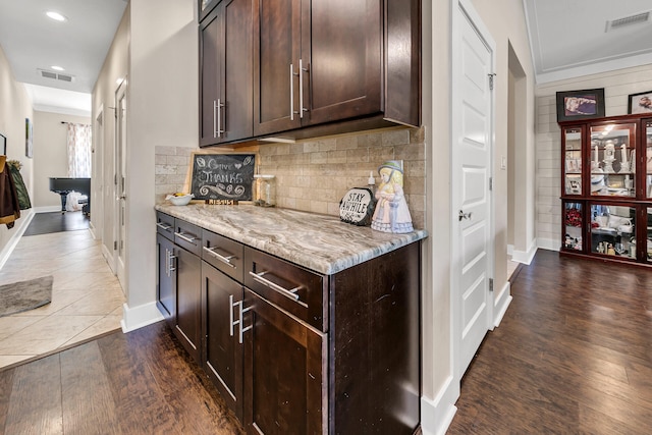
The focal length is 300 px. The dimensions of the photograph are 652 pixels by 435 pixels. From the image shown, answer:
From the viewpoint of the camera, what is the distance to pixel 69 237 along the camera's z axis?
5.17 metres

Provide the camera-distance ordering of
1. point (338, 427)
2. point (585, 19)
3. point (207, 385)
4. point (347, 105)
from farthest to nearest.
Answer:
point (585, 19) → point (207, 385) → point (347, 105) → point (338, 427)

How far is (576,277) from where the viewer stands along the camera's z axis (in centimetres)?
333

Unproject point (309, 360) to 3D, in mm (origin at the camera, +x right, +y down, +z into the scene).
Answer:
(-49, 420, 894)

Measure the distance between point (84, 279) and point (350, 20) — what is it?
3.65 meters

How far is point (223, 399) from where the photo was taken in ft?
4.81

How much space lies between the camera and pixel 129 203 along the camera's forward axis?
7.24 feet

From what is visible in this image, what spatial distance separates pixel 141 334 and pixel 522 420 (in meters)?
2.33

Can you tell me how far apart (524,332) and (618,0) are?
3435 millimetres

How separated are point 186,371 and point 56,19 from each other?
3632 millimetres

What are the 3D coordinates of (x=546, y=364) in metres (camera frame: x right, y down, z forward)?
(1.32, 0.88, 1.82)

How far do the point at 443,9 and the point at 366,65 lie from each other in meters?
0.53

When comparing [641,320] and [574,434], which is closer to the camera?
[574,434]

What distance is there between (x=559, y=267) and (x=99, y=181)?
6.52 metres

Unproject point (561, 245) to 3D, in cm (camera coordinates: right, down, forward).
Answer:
(333, 39, 429)

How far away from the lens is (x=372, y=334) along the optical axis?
3.36 ft

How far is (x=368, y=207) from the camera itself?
1393mm

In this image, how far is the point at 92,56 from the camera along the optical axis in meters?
3.87

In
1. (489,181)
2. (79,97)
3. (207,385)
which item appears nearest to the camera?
(207,385)

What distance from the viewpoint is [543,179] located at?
15.2ft

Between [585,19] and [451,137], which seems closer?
[451,137]

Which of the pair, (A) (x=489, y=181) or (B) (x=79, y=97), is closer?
(A) (x=489, y=181)

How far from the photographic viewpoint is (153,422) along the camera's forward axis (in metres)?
1.37
